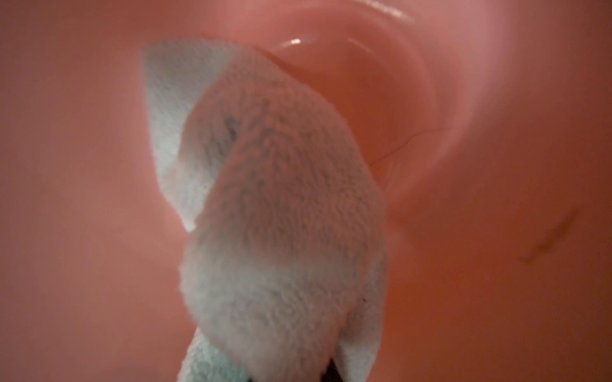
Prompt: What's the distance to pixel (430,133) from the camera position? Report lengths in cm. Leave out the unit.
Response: 8.5

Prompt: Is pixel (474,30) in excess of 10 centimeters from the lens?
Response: No

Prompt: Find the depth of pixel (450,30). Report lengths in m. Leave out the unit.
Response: 0.066

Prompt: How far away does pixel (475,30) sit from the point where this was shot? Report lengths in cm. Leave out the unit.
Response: 6.2

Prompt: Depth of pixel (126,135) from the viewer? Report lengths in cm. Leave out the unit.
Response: 8.5

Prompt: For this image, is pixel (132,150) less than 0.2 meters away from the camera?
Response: Yes

